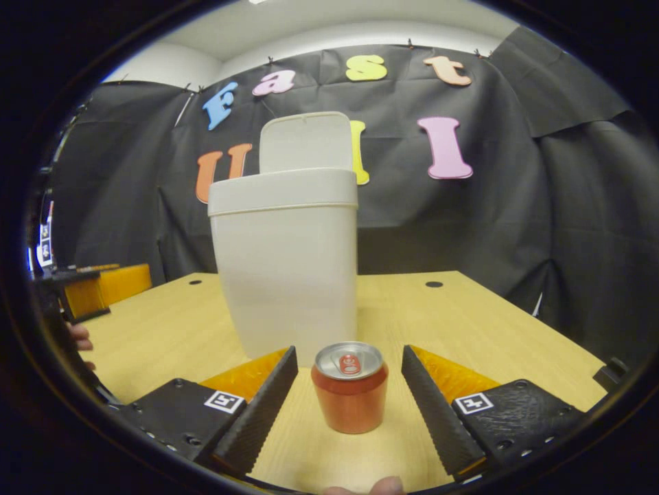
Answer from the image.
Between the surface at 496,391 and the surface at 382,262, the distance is 69.4 centimetres.
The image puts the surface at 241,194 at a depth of 23.6 centimetres.
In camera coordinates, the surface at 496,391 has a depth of 5.3 centimetres.
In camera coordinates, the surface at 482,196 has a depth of 60.4 centimetres.
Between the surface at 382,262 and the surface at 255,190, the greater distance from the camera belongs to the surface at 382,262.
